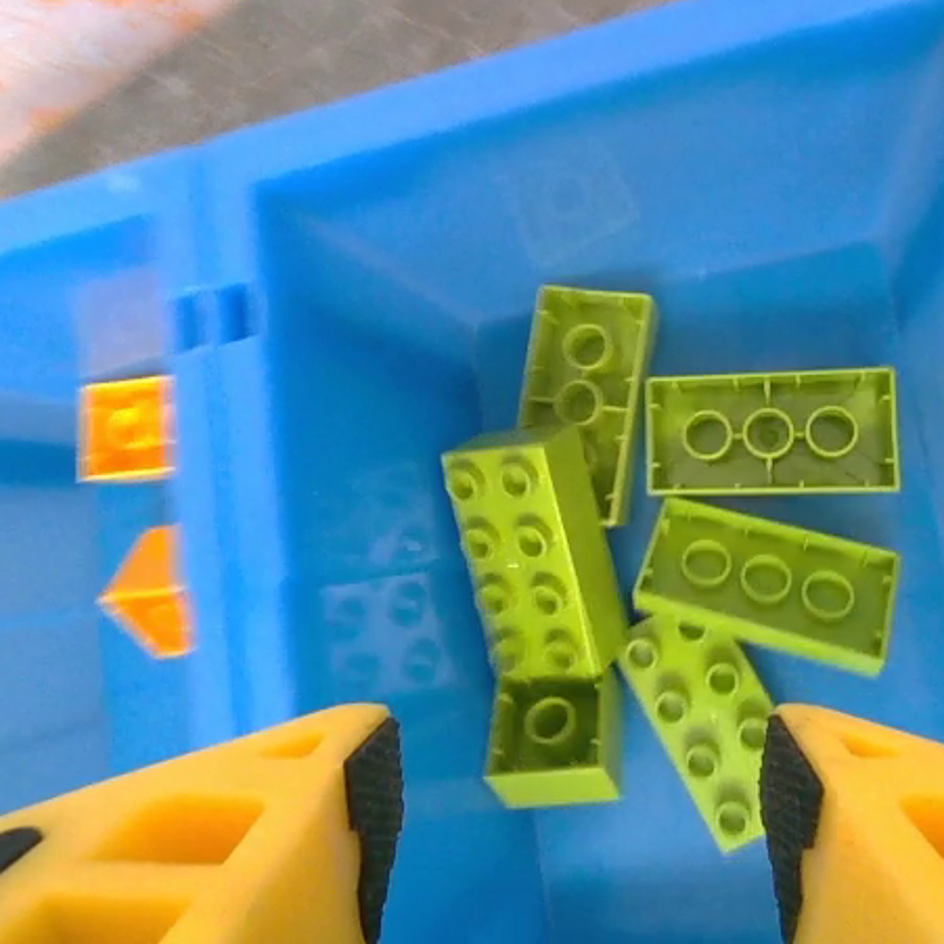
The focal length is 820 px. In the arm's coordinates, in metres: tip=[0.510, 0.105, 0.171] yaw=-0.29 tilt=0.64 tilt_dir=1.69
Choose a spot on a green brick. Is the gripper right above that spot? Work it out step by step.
Green brick: pixel (781, 587)
Where the gripper would land: (717, 629)
Offset right in the picture ≈ 0.016 m
Offset up in the picture ≈ 0.010 m
Picture right, in the arm's axes = (cos(yaw), sin(yaw)) = (cos(-0.29), sin(-0.29)) = (0.958, -0.286)
Picture up, in the arm's axes = (-sin(yaw), cos(yaw)) = (0.286, 0.958)
Move = offset right × picture right + offset up × picture up = 0.016 × (0.958, -0.286) + 0.010 × (0.286, 0.958) = (0.018, 0.005) m
New position = tip + move = (0.510, 0.105) + (0.018, 0.005) = (0.528, 0.110) m
Length of the move = √(0.018² + 0.005²) = 0.019 m
Lined up (within 0.02 m)? 0.019 < 0.02, so yes
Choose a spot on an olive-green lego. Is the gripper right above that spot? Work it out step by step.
Olive-green lego: pixel (534, 541)
Where the gripper would land: (717, 629)
Offset right in the picture ≈ -0.044 m
Offset up in the picture ≈ 0.022 m
Picture right, in the arm's axes = (cos(yaw), sin(yaw)) = (cos(-0.29), sin(-0.29)) = (0.958, -0.286)
Picture up, in the arm's axes = (-sin(yaw), cos(yaw)) = (0.286, 0.958)
Move = offset right × picture right + offset up × picture up = -0.044 × (0.958, -0.286) + 0.022 × (0.286, 0.958) = (-0.036, 0.034) m
New position = tip + move = (0.510, 0.105) + (-0.036, 0.034) = (0.474, 0.139) m
Length of the move = √((-0.036)² + 0.034²) = 0.050 m
Lined up (within 0.02 m)? 0.050 ≥ 0.02, so no
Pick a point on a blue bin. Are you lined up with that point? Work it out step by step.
Blue bin: pixel (827, 153)
Where the gripper would land: (717, 629)
Offset right in the picture ≈ 0.031 m
Offset up in the picture ≈ 0.103 m
Picture right, in the arm's axes = (cos(yaw), sin(yaw)) = (cos(-0.29), sin(-0.29)) = (0.958, -0.286)
Picture up, in the arm's axes = (-sin(yaw), cos(yaw)) = (0.286, 0.958)
Move = offset right × picture right + offset up × picture up = 0.031 × (0.958, -0.286) + 0.103 × (0.286, 0.958) = (0.059, 0.090) m
New position = tip + move = (0.510, 0.105) + (0.059, 0.090) = (0.569, 0.195) m
Length of the move = √(0.059² + 0.090²) = 0.108 m
Lined up (within 0.02 m)? 0.108 ≥ 0.02, so no
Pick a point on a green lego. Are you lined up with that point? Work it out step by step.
Green lego: pixel (752, 432)
Where the gripper would land: (717, 629)
Offset right in the picture ≈ 0.010 m
Offset up in the picture ≈ 0.051 m
Picture right, in the arm's axes = (cos(yaw), sin(yaw)) = (cos(-0.29), sin(-0.29)) = (0.958, -0.286)
Picture up, in the arm's axes = (-sin(yaw), cos(yaw)) = (0.286, 0.958)
Move = offset right × picture right + offset up × picture up = 0.010 × (0.958, -0.286) + 0.051 × (0.286, 0.958) = (0.024, 0.046) m
New position = tip + move = (0.510, 0.105) + (0.024, 0.046) = (0.534, 0.151) m
Length of the move = √(0.024² + 0.046²) = 0.052 m
Lined up (within 0.02 m)? 0.052 ≥ 0.02, so no
